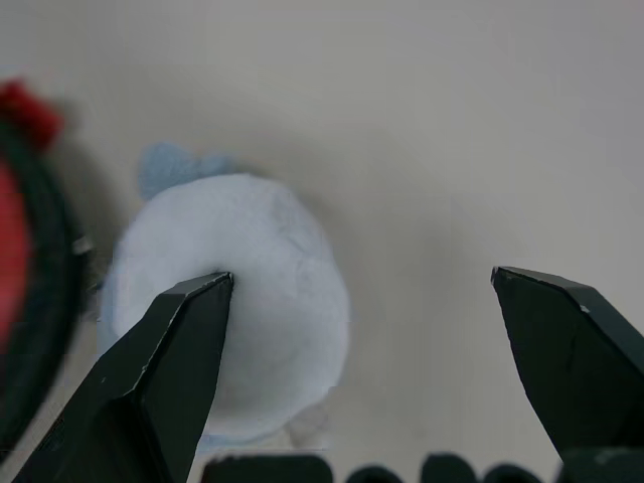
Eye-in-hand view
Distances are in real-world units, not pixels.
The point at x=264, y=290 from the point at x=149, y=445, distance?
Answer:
43 mm
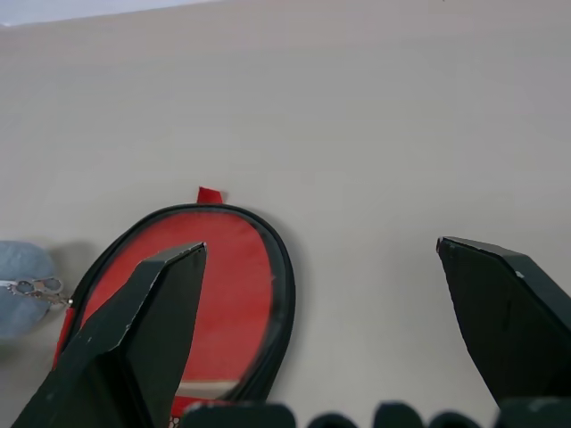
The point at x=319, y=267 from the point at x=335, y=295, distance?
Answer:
23 mm
